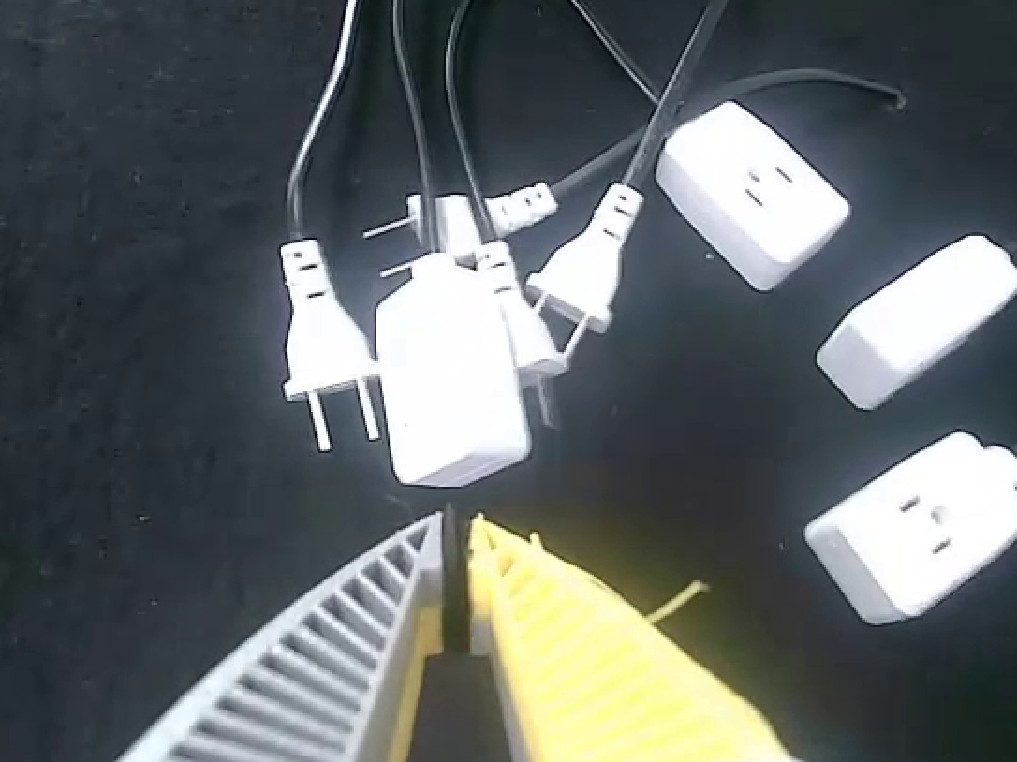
The estimated width of the white adapter block at [740, 184] is 1.3 inches.
The length of the white adapter block at [740, 184] is about 2.0 inches.
The depth of the black cloth is 8.1 inches.
